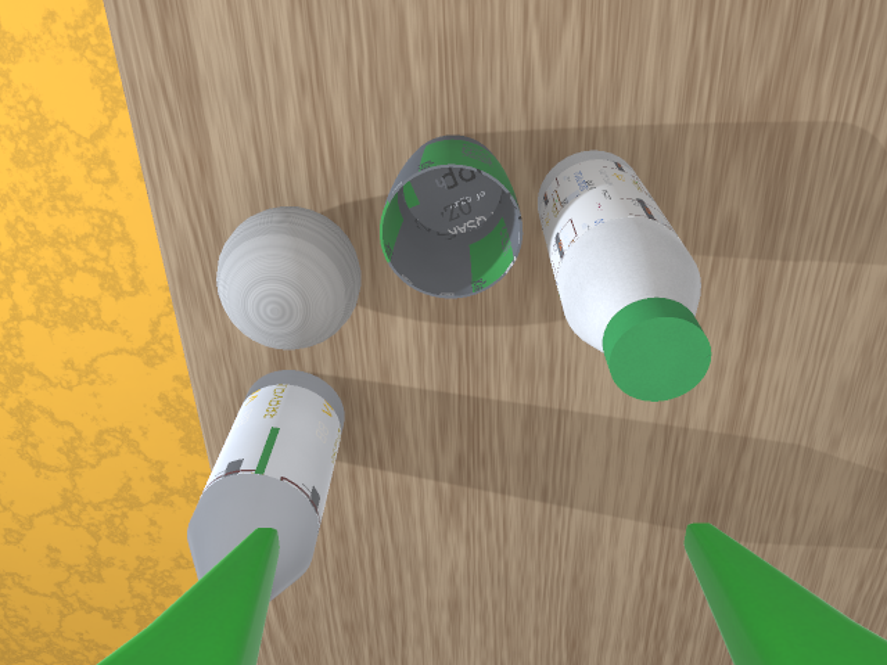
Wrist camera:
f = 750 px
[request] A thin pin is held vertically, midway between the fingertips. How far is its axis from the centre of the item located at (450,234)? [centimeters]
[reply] 1.8
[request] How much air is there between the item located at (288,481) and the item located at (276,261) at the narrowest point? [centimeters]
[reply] 3.9
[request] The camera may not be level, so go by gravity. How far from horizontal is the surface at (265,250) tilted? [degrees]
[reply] 48
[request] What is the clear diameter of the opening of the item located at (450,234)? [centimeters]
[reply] 5.5
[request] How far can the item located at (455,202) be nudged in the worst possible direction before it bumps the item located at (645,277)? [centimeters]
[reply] 1.2
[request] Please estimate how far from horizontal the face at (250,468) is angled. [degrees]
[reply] 90
